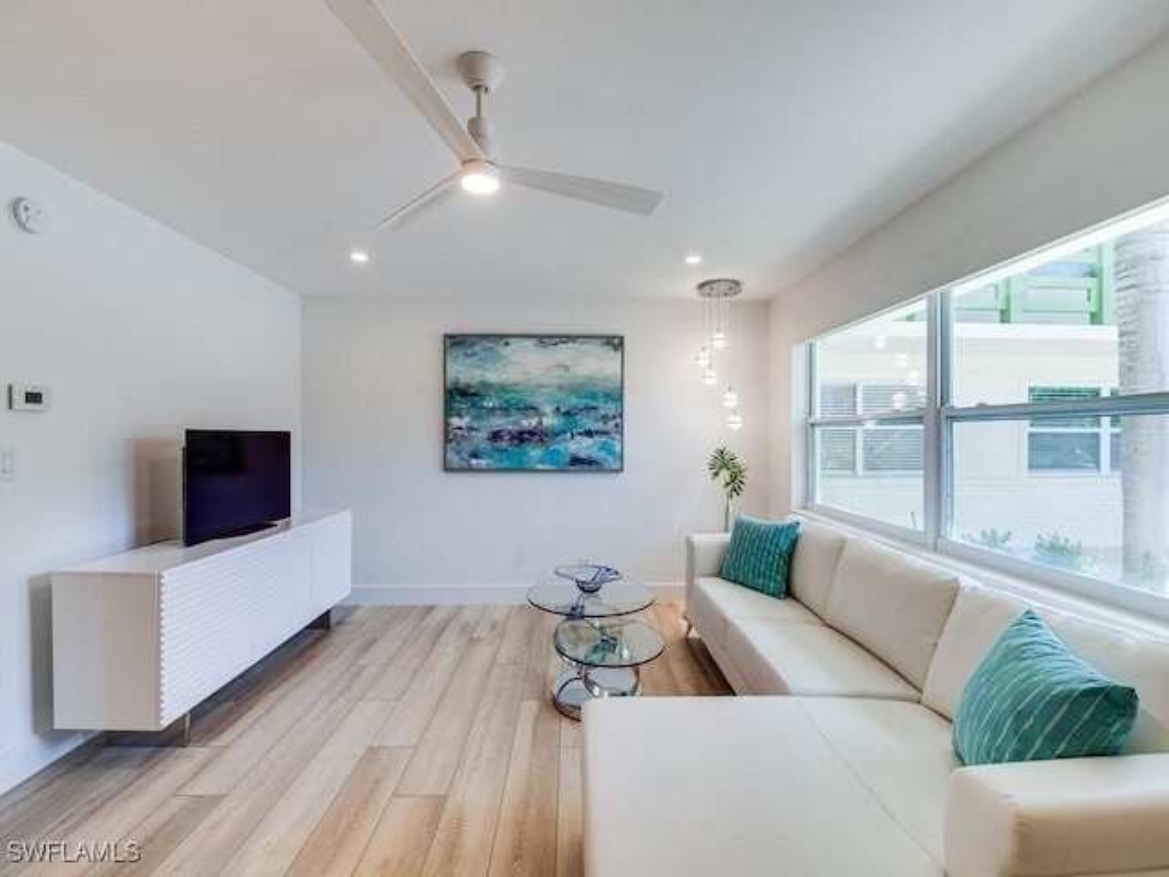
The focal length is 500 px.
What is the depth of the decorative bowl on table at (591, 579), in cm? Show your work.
Edges: (554, 569), (620, 579)
Real size ~ 39.7 cm
Size in pixels = sqrt((620 - 554)**2 + (579 - 569)**2) = 67 px
Distance = focal length * real size / size in pixels = 500 * 39.7 / 67 = 296.3 cm
